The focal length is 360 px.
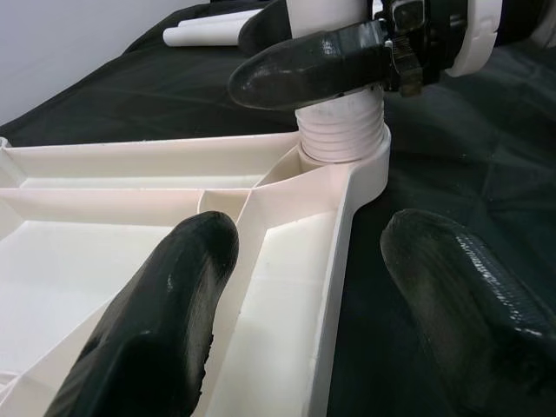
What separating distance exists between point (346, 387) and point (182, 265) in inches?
4.53

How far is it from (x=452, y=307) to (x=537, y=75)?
1.093 feet

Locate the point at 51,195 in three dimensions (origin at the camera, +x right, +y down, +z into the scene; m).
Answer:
(-0.164, -0.008, 0.252)

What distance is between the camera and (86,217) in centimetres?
25.4

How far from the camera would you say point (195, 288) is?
68 mm

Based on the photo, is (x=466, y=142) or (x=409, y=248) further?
(x=466, y=142)

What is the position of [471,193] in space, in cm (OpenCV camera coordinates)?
(12.2, -0.9, 22.3)

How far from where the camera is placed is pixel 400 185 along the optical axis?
23.7 centimetres

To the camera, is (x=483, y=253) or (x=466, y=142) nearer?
(x=483, y=253)

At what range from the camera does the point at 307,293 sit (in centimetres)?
17.8

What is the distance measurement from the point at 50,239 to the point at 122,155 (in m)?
0.080

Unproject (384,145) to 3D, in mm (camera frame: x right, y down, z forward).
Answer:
(62, -36, 209)

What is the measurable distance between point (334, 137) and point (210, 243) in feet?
0.426

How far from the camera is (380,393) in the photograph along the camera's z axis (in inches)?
5.76

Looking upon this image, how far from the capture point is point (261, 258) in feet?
0.663

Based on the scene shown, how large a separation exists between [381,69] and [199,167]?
5.98 inches

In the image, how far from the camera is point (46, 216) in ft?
0.876

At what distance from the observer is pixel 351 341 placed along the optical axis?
16.4 centimetres

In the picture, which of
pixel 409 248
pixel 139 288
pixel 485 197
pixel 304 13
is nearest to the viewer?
pixel 139 288

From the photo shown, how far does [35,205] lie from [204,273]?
0.826ft

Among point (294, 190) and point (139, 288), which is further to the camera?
point (294, 190)

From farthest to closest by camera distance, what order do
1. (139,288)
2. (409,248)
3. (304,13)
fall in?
(304,13) > (409,248) > (139,288)

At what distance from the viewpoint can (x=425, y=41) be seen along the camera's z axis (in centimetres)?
15.2
